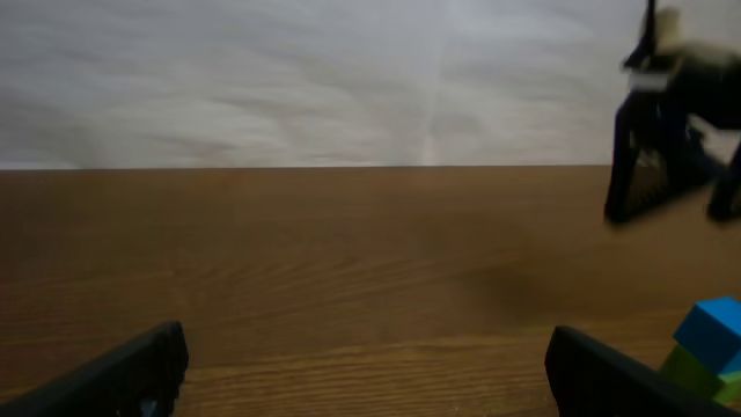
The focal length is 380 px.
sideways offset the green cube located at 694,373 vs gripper 7.6 inches right
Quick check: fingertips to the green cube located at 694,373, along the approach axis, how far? 3.9 inches
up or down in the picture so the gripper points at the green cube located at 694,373 down
